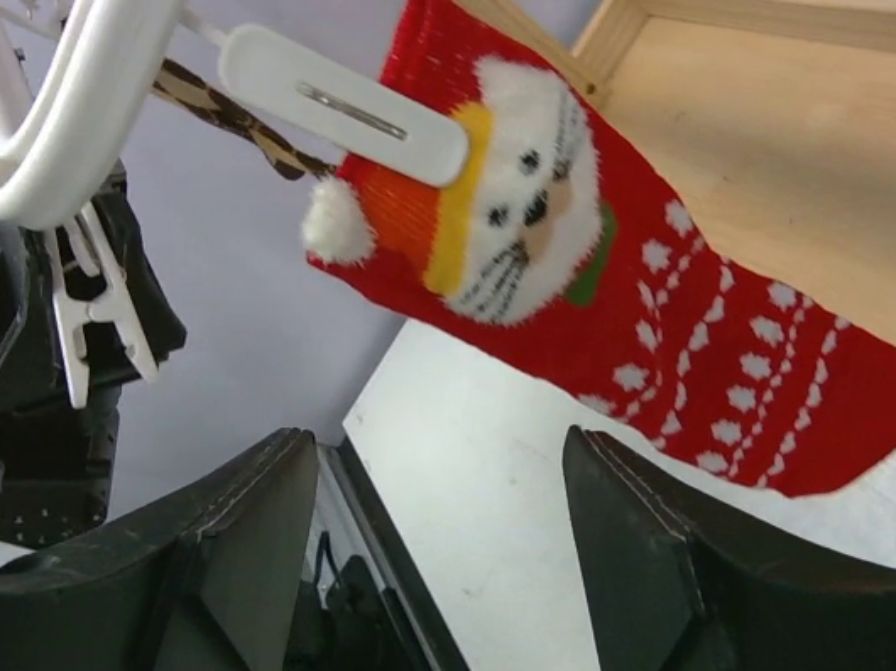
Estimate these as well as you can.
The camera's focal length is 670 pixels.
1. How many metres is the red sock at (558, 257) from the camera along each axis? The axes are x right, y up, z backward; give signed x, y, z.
[0.031, 0.024, -0.175]
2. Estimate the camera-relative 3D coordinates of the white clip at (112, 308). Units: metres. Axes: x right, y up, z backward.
[-0.111, 0.014, -0.223]
